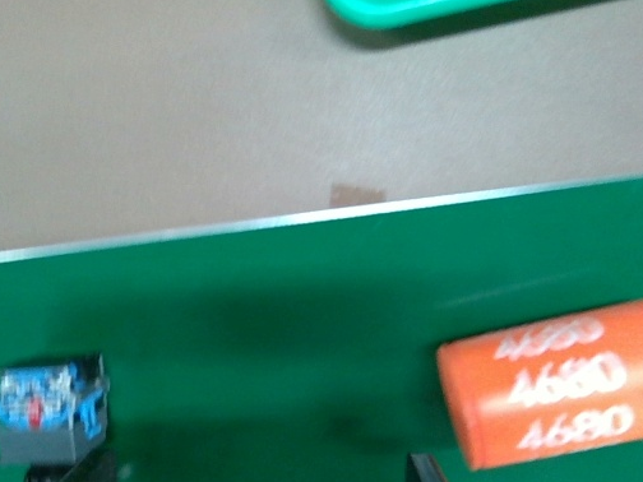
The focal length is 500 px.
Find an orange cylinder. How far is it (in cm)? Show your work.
Pixel: (605, 376)
Edges: (565, 317), (590, 448)
Apparent span = √((590 - 565)² + (448 - 317)²) = 133 px
True span ≈ 4.7 cm
Depth = focal length · true span / apparent span = 500 · 4.7 / 133 = 17.7 cm
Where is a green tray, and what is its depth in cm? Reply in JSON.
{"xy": [369, 3], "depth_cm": 22.6}
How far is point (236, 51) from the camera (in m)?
0.255
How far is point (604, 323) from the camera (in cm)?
17.7
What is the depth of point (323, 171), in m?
0.260
